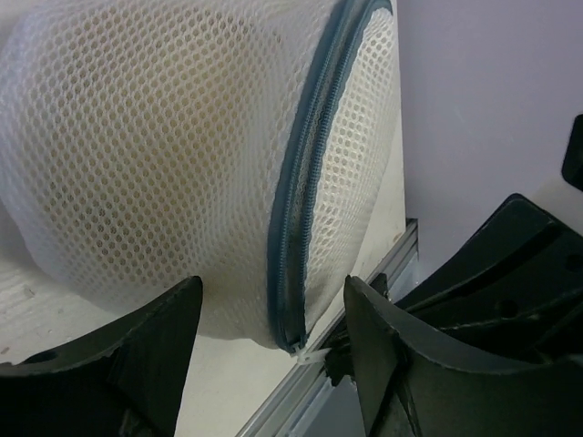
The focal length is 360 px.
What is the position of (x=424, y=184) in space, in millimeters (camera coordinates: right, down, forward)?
(249, -73, 692)

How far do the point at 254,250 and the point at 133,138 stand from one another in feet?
0.205

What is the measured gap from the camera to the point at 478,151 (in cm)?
62.1

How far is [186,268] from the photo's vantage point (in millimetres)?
143

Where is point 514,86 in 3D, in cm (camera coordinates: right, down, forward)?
(34.6, -21.5, 56.0)

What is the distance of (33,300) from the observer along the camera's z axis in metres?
0.181

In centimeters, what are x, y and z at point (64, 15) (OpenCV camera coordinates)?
(-8.8, -7.8, 13.3)

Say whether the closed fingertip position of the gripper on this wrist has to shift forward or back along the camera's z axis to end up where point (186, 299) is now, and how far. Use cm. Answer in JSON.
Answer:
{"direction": "back", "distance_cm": 2.8}

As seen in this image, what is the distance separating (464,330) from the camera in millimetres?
157

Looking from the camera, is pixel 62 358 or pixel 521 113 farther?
pixel 521 113

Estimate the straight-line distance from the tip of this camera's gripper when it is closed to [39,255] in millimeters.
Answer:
102

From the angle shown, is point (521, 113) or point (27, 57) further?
point (521, 113)

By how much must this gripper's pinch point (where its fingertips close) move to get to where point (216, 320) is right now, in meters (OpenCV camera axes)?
(-0.026, 0.018, 0.002)

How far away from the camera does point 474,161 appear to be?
0.631m

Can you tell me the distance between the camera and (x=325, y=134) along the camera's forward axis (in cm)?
11.5

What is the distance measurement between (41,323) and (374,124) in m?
0.195

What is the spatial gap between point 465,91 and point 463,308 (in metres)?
0.552

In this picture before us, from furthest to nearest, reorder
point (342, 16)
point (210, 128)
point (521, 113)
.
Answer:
point (521, 113), point (210, 128), point (342, 16)

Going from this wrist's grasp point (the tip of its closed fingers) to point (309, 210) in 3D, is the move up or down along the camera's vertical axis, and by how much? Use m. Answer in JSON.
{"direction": "up", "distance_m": 0.028}

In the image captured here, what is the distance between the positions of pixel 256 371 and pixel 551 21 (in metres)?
0.620

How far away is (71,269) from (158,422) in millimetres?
88

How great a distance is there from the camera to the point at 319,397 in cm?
44.6

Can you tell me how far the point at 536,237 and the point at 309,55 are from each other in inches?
5.20

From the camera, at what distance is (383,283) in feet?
1.883

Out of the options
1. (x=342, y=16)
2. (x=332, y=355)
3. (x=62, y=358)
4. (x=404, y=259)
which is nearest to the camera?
(x=62, y=358)

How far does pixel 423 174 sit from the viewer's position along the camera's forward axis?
2.253 feet

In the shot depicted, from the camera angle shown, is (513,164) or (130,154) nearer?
(130,154)
